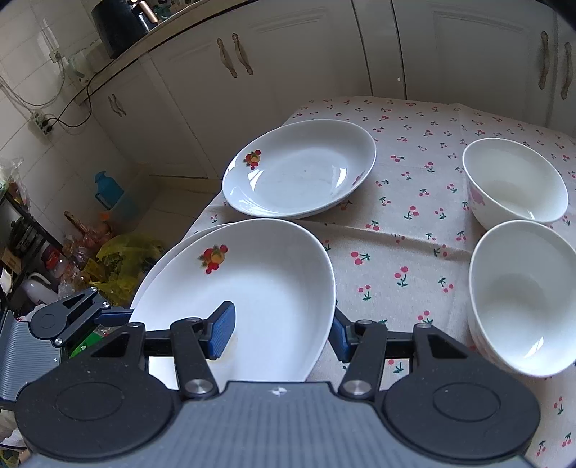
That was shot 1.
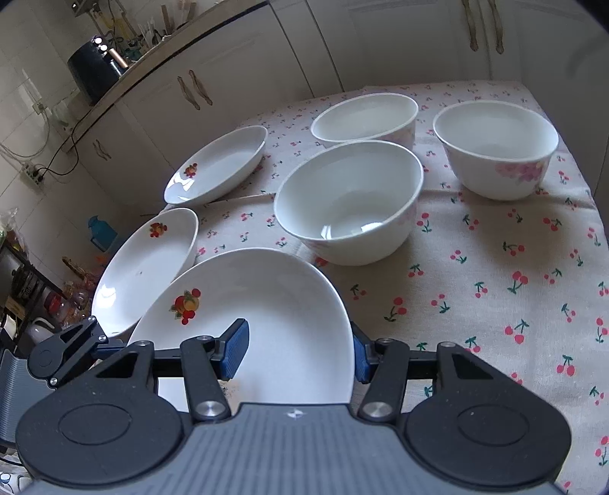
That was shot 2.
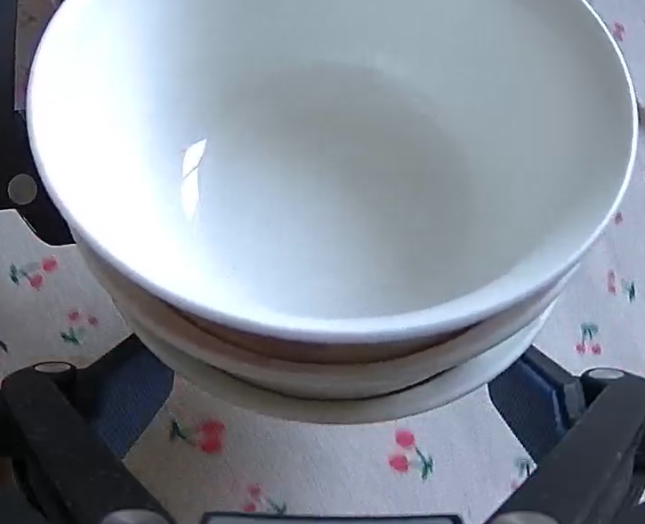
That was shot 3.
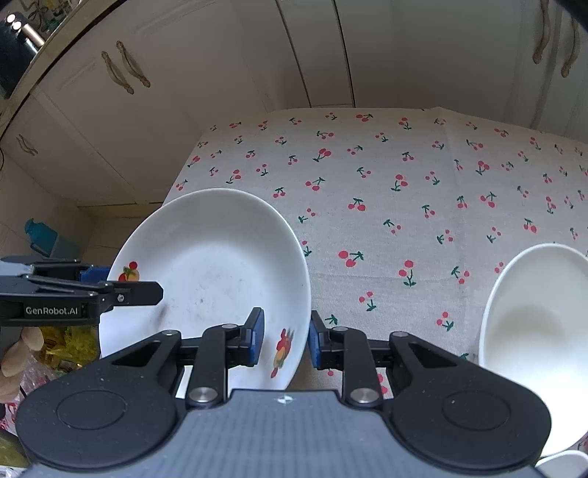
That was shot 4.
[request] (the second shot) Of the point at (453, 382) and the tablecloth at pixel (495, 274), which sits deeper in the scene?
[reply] Between the tablecloth at pixel (495, 274) and the point at (453, 382), the one that lies farther from the camera is the tablecloth at pixel (495, 274).
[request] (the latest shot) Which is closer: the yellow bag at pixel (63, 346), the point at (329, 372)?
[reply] Of the yellow bag at pixel (63, 346) and the point at (329, 372), the shallower in depth is the point at (329, 372).
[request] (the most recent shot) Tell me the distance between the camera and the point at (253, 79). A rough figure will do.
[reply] The camera sees the point at (253, 79) at a depth of 18 in.
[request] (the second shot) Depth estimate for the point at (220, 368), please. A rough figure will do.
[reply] Measured from the camera, the point at (220, 368) is 4 in away.
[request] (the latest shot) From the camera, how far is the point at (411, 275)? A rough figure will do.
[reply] The photo places the point at (411, 275) at a depth of 7 in.
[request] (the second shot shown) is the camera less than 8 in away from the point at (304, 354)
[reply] yep
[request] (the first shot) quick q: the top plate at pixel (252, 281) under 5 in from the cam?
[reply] nope
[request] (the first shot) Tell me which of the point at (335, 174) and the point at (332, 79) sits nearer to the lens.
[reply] Between the point at (335, 174) and the point at (332, 79), the one closer to the camera is the point at (335, 174).
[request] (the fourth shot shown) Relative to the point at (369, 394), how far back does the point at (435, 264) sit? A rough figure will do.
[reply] How much farther the point at (435, 264) is than the point at (369, 394) from the camera: 4 in.
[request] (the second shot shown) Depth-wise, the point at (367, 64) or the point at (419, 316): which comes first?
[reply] Comparing the point at (367, 64) with the point at (419, 316), the nearer to the camera is the point at (419, 316).
